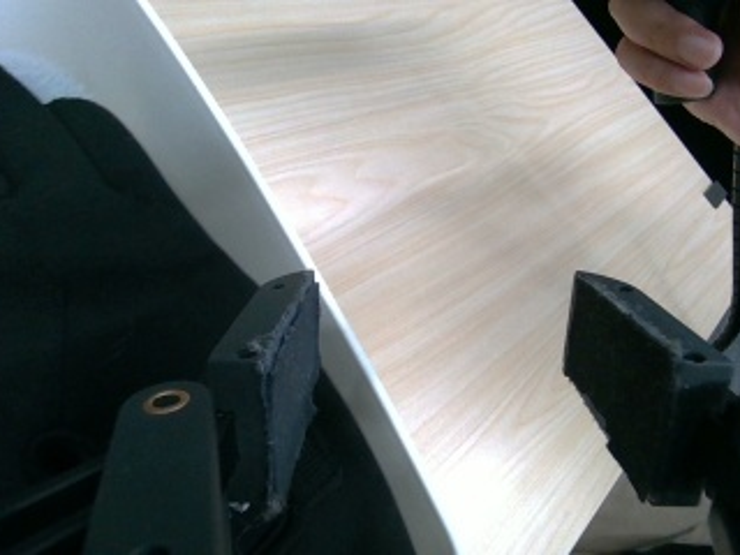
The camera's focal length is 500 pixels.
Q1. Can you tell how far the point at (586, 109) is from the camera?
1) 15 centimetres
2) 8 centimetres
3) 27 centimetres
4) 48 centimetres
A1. 4

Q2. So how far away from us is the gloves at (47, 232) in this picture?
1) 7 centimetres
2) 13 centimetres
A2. 2

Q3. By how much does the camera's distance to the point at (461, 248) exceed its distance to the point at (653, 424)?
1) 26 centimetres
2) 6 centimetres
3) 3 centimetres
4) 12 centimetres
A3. 1

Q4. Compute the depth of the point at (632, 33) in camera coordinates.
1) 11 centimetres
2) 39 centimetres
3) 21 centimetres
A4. 3

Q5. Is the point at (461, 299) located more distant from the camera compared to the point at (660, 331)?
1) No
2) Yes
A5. 2

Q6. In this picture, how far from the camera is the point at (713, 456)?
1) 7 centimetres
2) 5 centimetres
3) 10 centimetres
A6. 1

